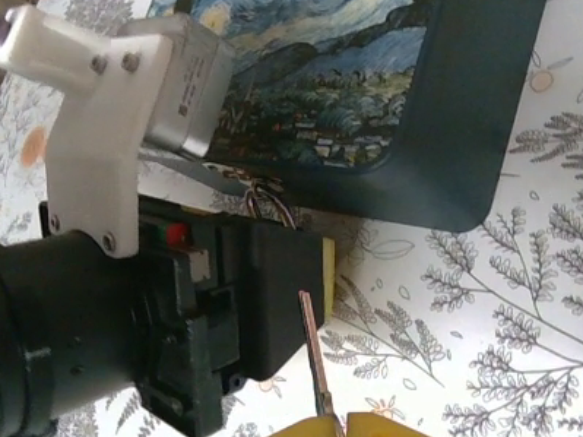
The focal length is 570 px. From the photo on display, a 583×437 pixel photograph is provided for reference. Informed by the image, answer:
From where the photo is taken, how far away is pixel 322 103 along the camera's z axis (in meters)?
0.19

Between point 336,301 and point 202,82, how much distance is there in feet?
0.38

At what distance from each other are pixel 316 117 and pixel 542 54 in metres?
0.11

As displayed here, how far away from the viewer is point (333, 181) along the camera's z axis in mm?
193

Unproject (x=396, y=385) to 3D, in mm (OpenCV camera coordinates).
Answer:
(42, 66, 223)

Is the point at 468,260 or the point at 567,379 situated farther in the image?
the point at 468,260

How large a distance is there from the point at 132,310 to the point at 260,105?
8.5 centimetres

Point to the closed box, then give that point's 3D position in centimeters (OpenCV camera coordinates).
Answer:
(342, 37), at (1.8, -6.2, 19.4)

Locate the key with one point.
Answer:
(314,358)

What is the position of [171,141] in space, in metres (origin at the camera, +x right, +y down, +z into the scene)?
(-0.037, -0.024, 0.182)

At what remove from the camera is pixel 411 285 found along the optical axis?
0.23 m

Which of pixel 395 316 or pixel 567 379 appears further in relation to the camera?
pixel 395 316

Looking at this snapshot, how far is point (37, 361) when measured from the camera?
0.520 feet

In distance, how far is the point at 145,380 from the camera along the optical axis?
0.625ft

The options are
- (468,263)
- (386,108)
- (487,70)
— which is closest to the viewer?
(386,108)

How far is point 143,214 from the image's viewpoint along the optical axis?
198 mm

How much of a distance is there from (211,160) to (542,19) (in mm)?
148

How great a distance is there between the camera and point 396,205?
205 millimetres

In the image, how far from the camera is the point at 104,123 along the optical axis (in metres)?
0.18
